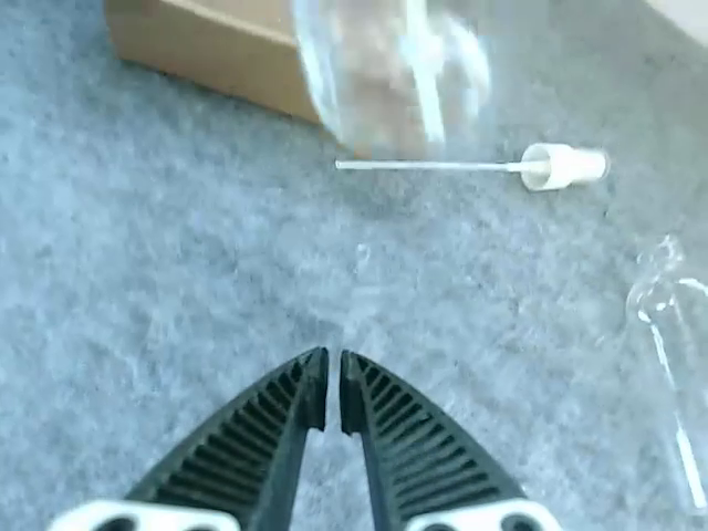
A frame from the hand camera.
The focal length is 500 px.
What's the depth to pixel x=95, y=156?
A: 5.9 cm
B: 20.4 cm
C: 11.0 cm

B

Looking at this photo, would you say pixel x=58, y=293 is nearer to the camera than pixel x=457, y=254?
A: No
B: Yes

B

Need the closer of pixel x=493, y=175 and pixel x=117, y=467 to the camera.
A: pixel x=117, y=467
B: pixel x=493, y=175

A

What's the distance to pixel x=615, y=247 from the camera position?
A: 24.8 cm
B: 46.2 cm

A

